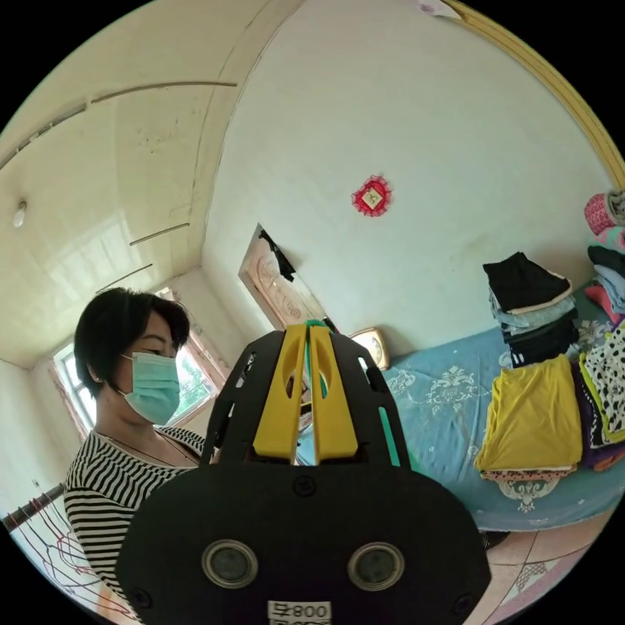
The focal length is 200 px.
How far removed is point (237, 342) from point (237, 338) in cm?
6.4

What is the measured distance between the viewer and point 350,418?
65 mm

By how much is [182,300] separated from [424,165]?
3.614m

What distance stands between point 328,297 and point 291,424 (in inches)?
64.22

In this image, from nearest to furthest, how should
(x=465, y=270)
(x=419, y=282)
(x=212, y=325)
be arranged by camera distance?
(x=465, y=270), (x=419, y=282), (x=212, y=325)

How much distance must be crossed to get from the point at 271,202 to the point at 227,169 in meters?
0.798

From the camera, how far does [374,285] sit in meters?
1.339

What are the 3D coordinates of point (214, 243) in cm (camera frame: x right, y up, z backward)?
(-141.3, 102.8, -265.4)

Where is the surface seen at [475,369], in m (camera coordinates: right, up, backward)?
(0.763, -0.244, -0.732)

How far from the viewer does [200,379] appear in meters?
2.808

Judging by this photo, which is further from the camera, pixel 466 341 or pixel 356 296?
pixel 356 296

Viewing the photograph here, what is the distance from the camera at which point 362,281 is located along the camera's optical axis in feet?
4.562

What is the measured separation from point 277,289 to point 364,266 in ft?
3.924

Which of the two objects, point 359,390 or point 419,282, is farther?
point 419,282

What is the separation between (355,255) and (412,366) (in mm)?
819

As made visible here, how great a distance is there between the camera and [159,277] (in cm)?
274.4

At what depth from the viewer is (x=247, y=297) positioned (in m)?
2.676

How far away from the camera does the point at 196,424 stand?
2.438 metres

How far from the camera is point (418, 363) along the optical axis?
113.4cm

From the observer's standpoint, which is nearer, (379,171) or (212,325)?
(379,171)

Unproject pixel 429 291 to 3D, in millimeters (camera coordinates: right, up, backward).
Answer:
(697, 136, -1087)

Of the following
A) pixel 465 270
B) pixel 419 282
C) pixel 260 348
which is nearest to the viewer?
pixel 260 348

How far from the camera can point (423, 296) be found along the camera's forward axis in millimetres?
1127
